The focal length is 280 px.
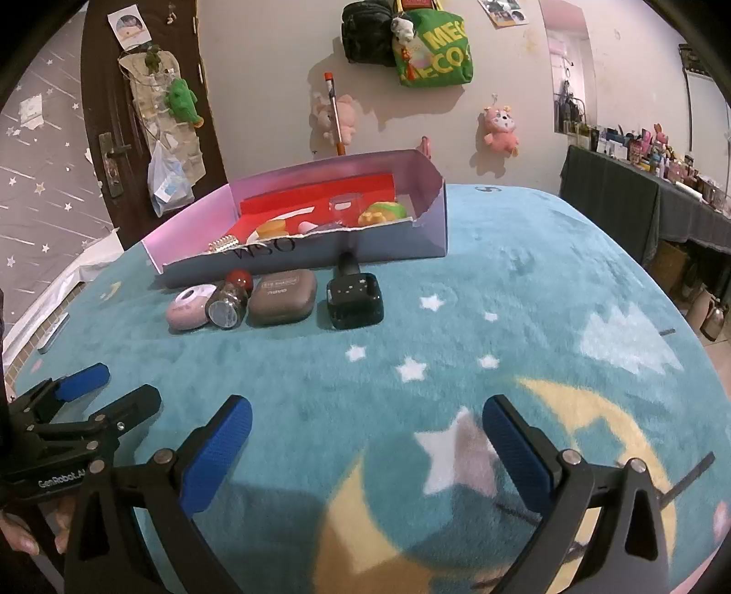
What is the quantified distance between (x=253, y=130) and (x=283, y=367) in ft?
4.77

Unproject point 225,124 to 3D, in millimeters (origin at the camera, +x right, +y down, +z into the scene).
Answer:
(-737, -1004, 1072)

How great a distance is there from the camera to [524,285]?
0.19 metres

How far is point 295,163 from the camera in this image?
1.23 meters

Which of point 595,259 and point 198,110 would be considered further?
point 198,110

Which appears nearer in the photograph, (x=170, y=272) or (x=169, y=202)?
(x=170, y=272)

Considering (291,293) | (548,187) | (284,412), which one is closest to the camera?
(284,412)

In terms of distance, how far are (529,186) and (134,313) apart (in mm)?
1583

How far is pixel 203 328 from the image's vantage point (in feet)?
0.66

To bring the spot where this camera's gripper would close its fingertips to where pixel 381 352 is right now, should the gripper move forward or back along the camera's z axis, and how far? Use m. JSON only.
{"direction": "forward", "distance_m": 0.028}

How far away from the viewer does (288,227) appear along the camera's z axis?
1.122 feet

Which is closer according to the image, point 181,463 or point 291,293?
point 181,463

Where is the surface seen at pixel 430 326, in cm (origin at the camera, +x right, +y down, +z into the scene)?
(3.9, 0.6, 16.8)

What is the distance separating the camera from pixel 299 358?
0.535ft

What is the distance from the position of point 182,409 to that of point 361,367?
116 millimetres

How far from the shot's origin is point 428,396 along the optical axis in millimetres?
131

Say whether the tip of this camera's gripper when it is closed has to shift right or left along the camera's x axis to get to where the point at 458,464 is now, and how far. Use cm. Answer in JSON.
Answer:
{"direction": "right", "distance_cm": 3.8}

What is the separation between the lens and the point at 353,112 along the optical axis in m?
1.00

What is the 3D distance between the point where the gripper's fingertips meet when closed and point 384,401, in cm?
1.0

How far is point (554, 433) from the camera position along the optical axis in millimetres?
99

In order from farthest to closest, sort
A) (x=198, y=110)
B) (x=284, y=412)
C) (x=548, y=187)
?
(x=548, y=187) → (x=198, y=110) → (x=284, y=412)

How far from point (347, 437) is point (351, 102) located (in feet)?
4.39

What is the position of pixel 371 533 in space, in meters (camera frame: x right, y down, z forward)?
(0.002, 0.083, 0.084)

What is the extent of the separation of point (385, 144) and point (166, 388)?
131.7 cm

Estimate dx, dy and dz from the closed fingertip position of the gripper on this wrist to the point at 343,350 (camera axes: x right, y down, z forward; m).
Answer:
(-0.014, -0.017, 0.034)

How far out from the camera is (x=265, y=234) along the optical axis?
299 millimetres

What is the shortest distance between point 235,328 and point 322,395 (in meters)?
0.10
